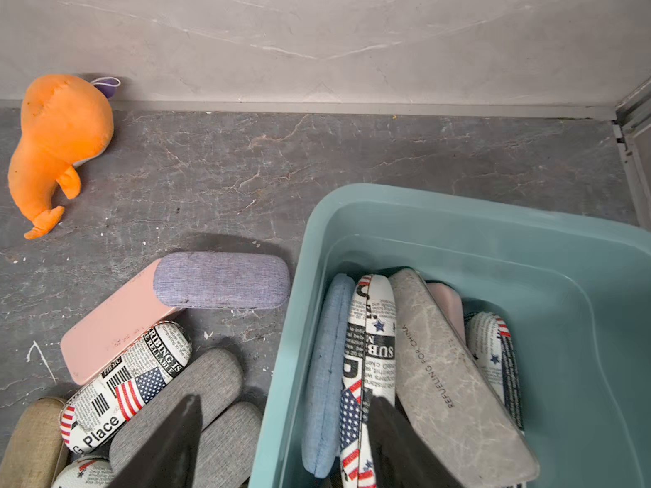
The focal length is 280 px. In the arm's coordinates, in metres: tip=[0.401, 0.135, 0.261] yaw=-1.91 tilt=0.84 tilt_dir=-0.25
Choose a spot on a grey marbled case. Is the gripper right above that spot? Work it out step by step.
Grey marbled case: pixel (452, 379)
Where the gripper would land: (302, 389)
Gap right in the picture ≈ 0.117 m
Gap up in the picture ≈ 0.004 m
Picture right, in the arm's axes = (cos(yaw), sin(yaw)) = (cos(-1.91), sin(-1.91)) = (-0.333, -0.943)
Picture up, in the arm's axes = (-sin(yaw), cos(yaw)) = (0.943, -0.333)
Move = gap right × picture right + gap up × picture up = 0.117 × (-0.333, -0.943) + 0.004 × (0.943, -0.333) = (-0.035, -0.112) m
Goal = tip + move = (0.401, 0.135) + (-0.035, -0.112) = (0.366, 0.023) m
Distance to move = √((-0.035)² + (-0.112)²) = 0.117 m
Lined up (within 0.02 m)? 0.117 ≥ 0.02, so no
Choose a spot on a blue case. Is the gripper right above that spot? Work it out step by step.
Blue case: pixel (329, 379)
Where the gripper would land: (302, 389)
Gap right in the picture ≈ 0.019 m
Gap up in the picture ≈ 0.003 m
Picture right, in the arm's axes = (cos(yaw), sin(yaw)) = (cos(-1.91), sin(-1.91)) = (-0.333, -0.943)
Picture up, in the arm's axes = (-sin(yaw), cos(yaw)) = (0.943, -0.333)
Move = gap right × picture right + gap up × picture up = 0.019 × (-0.333, -0.943) + 0.003 × (0.943, -0.333) = (-0.003, -0.019) m
Goal = tip + move = (0.401, 0.135) + (-0.003, -0.019) = (0.398, 0.116) m
Distance to move = √((-0.003)² + (-0.019)²) = 0.019 m
Lined up (within 0.02 m)? 0.019 < 0.02, so yes
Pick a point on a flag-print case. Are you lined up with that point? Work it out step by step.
Flag-print case: pixel (372, 328)
Where the gripper would land: (302, 389)
Gap right in the picture ≈ 0.051 m
Gap up in the picture ≈ 0.037 m
Picture right, in the arm's axes = (cos(yaw), sin(yaw)) = (cos(-1.91), sin(-1.91)) = (-0.333, -0.943)
Picture up, in the arm's axes = (-sin(yaw), cos(yaw)) = (0.943, -0.333)
Move = gap right × picture right + gap up × picture up = 0.051 × (-0.333, -0.943) + 0.037 × (0.943, -0.333) = (0.018, -0.060) m
Goal = tip + move = (0.401, 0.135) + (0.018, -0.060) = (0.419, 0.075) m
Distance to move = √(0.018² + (-0.060)²) = 0.063 m
Lined up (within 0.02 m)? 0.063 ≥ 0.02, so no
